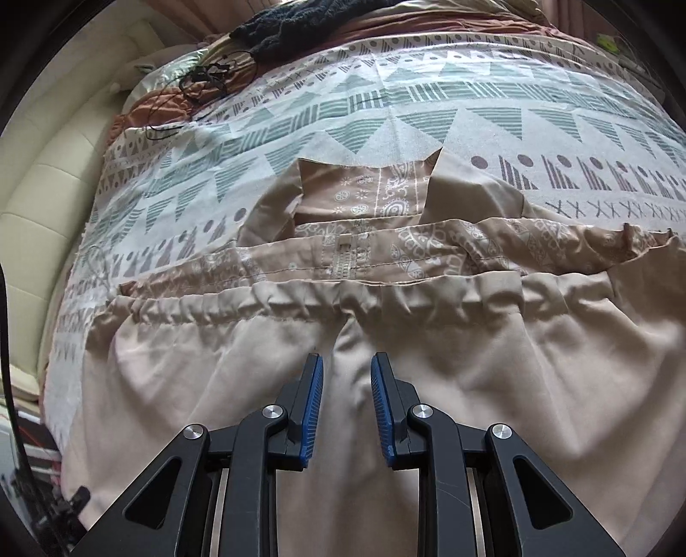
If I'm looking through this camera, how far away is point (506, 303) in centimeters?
Approx. 10.9 cm
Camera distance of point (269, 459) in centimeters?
Approx. 6.3 cm
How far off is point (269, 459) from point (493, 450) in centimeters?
Approx. 6.5 cm
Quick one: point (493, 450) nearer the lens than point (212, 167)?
Yes
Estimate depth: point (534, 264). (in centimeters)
Approx. 11.5 cm
